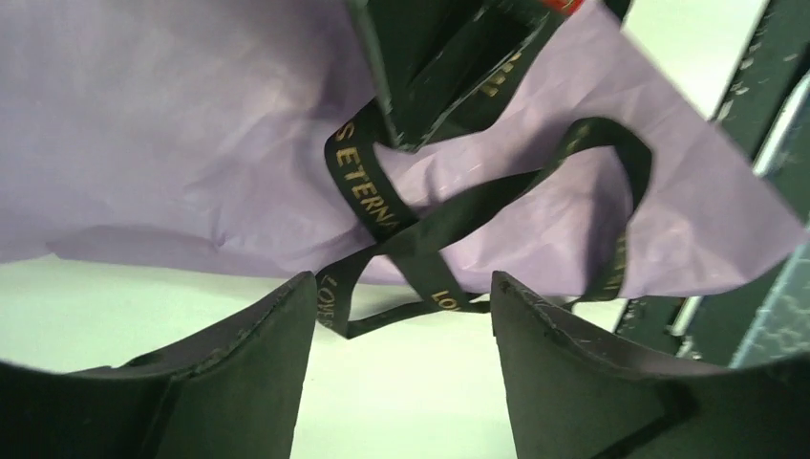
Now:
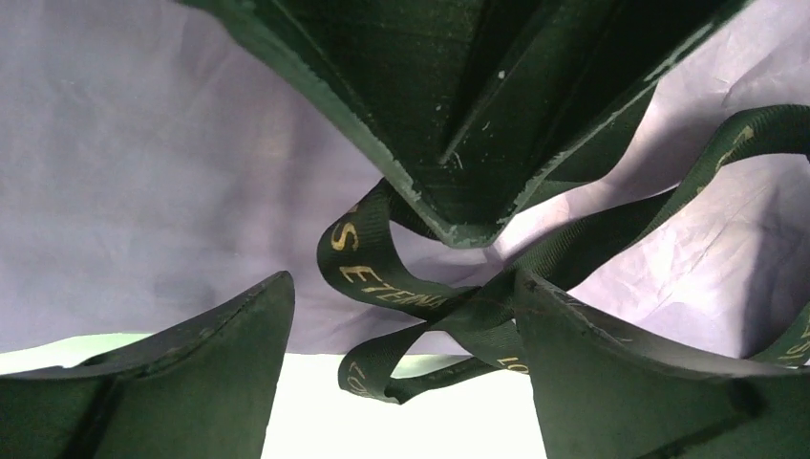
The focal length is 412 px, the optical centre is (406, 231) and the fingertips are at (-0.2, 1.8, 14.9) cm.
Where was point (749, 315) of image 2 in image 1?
[587, 258]
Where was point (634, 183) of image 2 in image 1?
[522, 161]
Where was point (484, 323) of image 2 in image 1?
[425, 249]
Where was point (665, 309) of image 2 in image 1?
[540, 249]
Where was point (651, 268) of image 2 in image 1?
[532, 218]
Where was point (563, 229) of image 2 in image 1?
[478, 187]
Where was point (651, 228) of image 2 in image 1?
[525, 192]
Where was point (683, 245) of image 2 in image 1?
[551, 205]
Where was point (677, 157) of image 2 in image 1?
[545, 146]
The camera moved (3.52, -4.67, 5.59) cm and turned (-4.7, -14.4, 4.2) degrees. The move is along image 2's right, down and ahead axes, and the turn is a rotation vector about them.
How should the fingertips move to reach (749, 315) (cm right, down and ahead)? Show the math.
Same point in image 1: (587, 258)
Lens distortion: small
Corrected for the turn = (587, 258) rotated by (4.7, 14.4, -4.2) degrees = (729, 206)
Disparity in y = 206 - 315 = -109 px
Pixels from centre = 206 - 231 = -25 px
Depth = (focal length * move down - pixels from centre * move ahead) / disparity = (412 * (-4.67) - (-25) * 5.59) / (-109) = (-1924.04 - (-139.75)) / (-109) = -1784.29 / (-109) = 16.4 cm
Right of the camera ≈ 13.8 cm
Down from the camera ≈ 3.4 cm
From the fingertips = (right, down, depth) - fingertips = (13.8, 3.4, 16.4) - (-0.2, 1.8, 14.9) = (14.0, 1.6, 1.5) cm
Between the fingers? no
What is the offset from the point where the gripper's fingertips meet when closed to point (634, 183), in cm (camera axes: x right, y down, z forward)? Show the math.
Same point in image 1: (522, 161)
Lens distortion: small
Corrected for the turn = (522, 161) rotated by (4.7, 14.4, -4.2) degrees = (641, 102)
Disparity in y = 102 - 183 = -81 px
Pixels from centre = 102 - 231 = -129 px
Depth = (focal length * move down - pixels from centre * move ahead) / disparity = (412 * (-4.67) - (-129) * 5.59) / (-81) = (-1924.04 - (-721.11)) / (-81) = -1202.93 / (-81) = 14.9 cm
Right of the camera = (x - centre x) * depth / focal length = (634 - 406) * 14.9 / 412 = 8.2 cm
Down from the camera = (y - centre y) * depth / focal length = (183 - 231) * 14.9 / 412 = -1.7 cm
From the fingertips = (right, down, depth) - fingertips = (8.2, -1.7, 14.9) - (-0.2, 1.8, 14.9) = (8.4, -3.5, 0.0) cm
Between the fingers? no
